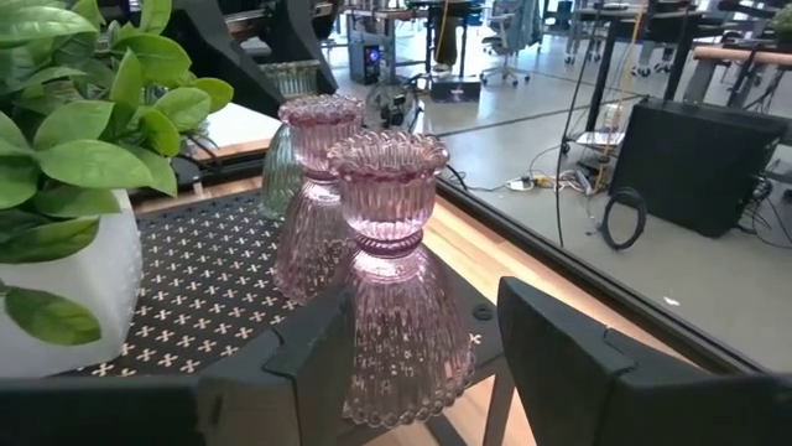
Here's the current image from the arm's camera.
1. Need the left-right offset of the white pot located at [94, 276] wrt the fingertips. (Unit: cm) Number only. Positive means left.
12.1
2. How far should I advance the hand so its fingertips are level with the white pot in cm? Number only.
3.6
